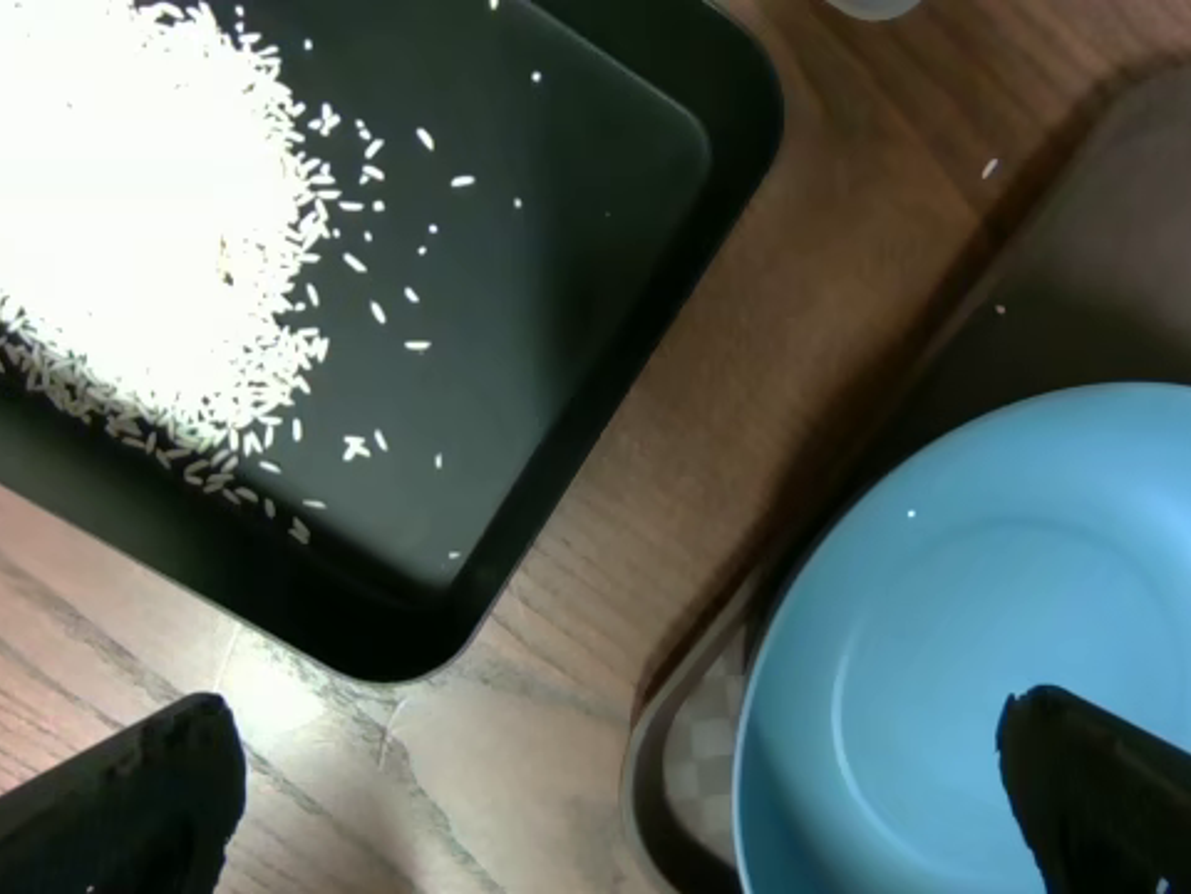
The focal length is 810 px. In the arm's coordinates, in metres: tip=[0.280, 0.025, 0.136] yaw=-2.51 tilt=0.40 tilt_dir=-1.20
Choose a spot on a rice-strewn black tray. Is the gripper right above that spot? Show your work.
Rice-strewn black tray: pixel (628, 137)
Spot straight below the gripper: (558, 528)
Gap right in the image ≈ 0.018 m
Gap up in the image ≈ 0.113 m
Image right, in the arm's axes = (cos(yaw), sin(yaw)) = (cos(-2.51), sin(-2.51)) = (-0.807, -0.590)
Image up, in the arm's axes = (-sin(yaw), cos(yaw)) = (0.590, -0.807)
Move = gap right * image right + gap up * image up = 0.018 * (-0.807, -0.590) + 0.113 * (0.590, -0.807) = (0.052, -0.102) m
New position = tip + move = (0.280, 0.025) + (0.052, -0.102) = (0.332, -0.077) m
Length of the move = sqrt(0.052^2 + (-0.102)^2) = 0.114 m
Lined up (within 0.02 m)? 0.114 >= 0.02, so no
